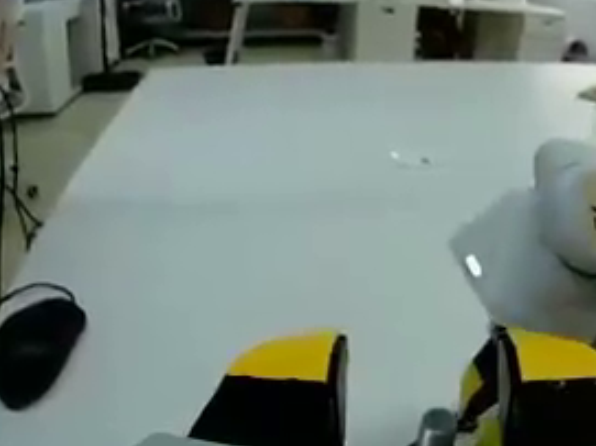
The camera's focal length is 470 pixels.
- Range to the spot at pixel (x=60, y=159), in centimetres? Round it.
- ~253 cm
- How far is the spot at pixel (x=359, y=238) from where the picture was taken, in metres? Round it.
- ~0.47 m
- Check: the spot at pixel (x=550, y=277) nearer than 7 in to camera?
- yes
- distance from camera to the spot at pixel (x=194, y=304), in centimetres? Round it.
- ~39 cm
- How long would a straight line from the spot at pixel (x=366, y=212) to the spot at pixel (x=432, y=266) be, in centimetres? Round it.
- ~11 cm
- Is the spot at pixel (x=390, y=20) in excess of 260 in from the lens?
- no
